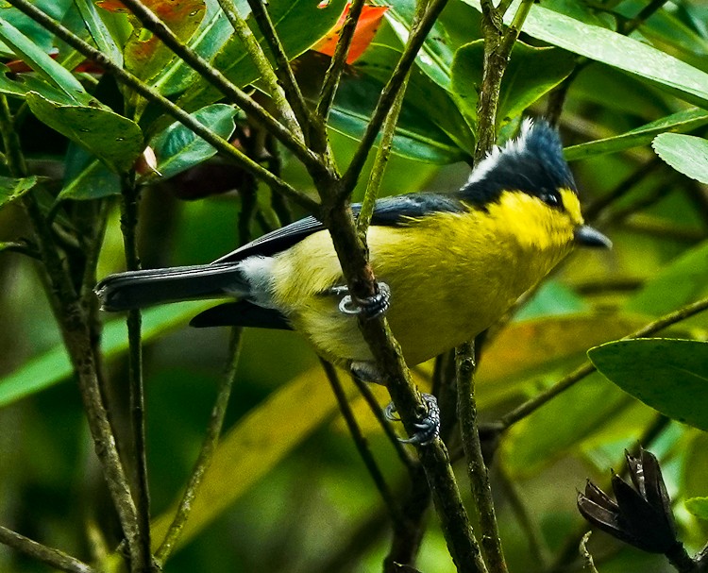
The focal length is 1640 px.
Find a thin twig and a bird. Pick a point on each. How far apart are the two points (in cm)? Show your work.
Thin twig: pixel (204, 451), depth ≈ 40.1 cm
Bird: pixel (405, 258), depth ≈ 42.2 cm
Difference in the image plane ≈ 6.9 cm
Depth difference = 42.2 - 40.1 = 2.1 cm
Straight-line distance = sqrt(difference in the image plane^2 + depth difference^2) = sqrt(6.9^2 + 2.1^2) = 7.2 cm
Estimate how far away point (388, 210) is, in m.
0.44
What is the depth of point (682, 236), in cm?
61.0
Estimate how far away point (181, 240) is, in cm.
55.2
